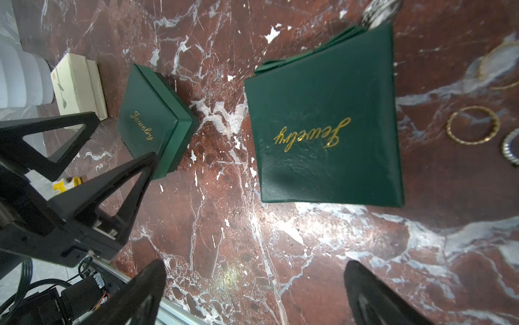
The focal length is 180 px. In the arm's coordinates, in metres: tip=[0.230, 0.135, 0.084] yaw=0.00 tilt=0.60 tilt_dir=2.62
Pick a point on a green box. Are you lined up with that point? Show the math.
Green box: pixel (157, 123)
Where the gripper would land if lowered straight down: (299, 210)
Offset right in the picture: about -0.140 m
Offset up in the picture: about 0.070 m
Picture right, in the arm's axes = (cos(yaw), sin(yaw)) = (cos(0.00), sin(0.00)) = (1.000, 0.000)
Picture up, in the arm's axes = (-sin(yaw), cos(yaw)) = (0.000, 1.000)
Move = offset right * picture right + offset up * picture up = -0.140 * (1.000, 0.000) + 0.070 * (0.000, 1.000) = (-0.140, 0.070) m
New position = tip + move = (0.230, 0.135) + (-0.140, 0.070) = (0.090, 0.205) m
Length of the move = sqrt((-0.140)^2 + 0.070^2) = 0.157 m
Lined up (within 0.02 m)? 0.157 >= 0.02, so no
